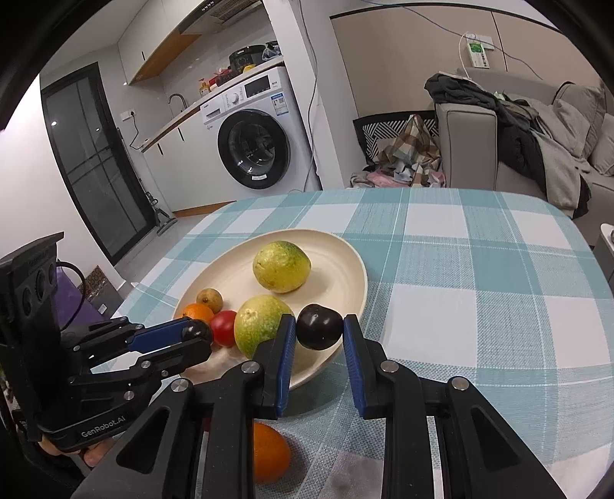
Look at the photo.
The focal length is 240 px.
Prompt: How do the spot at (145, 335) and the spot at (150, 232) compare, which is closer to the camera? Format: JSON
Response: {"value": "spot at (145, 335)"}

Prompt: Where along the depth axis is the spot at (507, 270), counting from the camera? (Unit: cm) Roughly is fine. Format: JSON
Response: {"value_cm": 17}

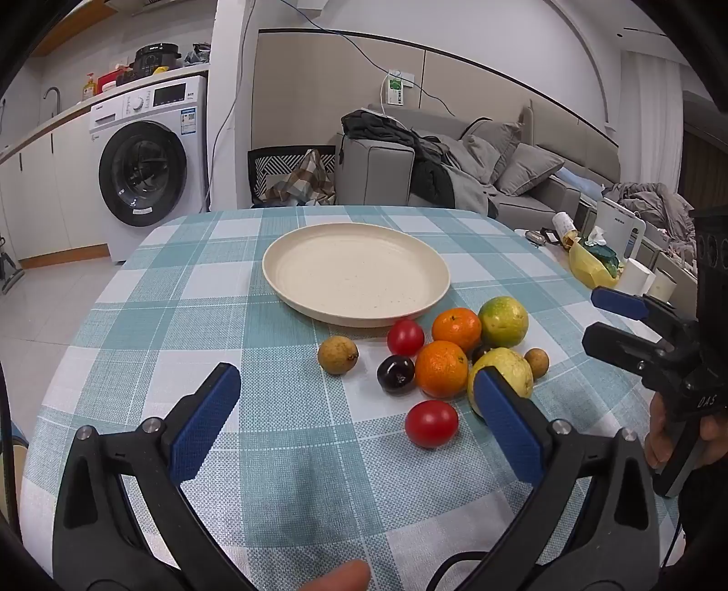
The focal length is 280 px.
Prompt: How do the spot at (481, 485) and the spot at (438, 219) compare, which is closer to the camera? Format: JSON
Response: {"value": "spot at (481, 485)"}

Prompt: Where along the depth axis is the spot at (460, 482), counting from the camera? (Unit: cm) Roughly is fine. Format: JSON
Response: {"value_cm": 13}

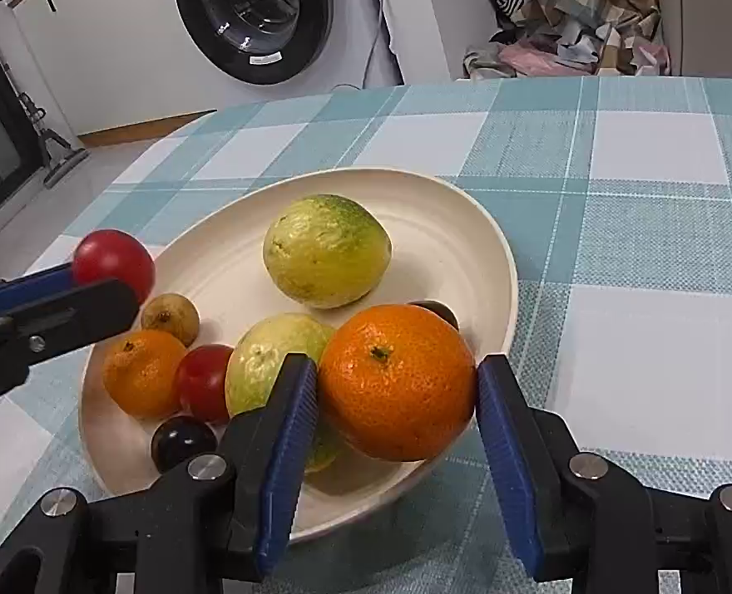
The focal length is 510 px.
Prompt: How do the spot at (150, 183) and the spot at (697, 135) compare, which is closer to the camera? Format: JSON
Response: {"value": "spot at (697, 135)"}

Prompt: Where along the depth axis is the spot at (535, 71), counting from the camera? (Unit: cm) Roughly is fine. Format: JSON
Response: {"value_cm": 106}

